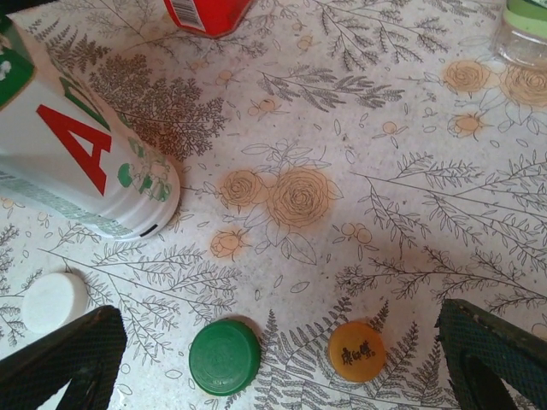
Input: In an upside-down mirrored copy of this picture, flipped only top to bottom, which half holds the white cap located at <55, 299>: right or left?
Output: Left.
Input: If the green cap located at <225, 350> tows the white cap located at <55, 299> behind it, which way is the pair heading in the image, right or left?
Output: Right.
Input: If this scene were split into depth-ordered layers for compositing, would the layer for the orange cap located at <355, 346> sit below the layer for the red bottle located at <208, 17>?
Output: No.
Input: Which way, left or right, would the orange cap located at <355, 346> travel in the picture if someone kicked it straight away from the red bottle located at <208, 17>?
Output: Right.
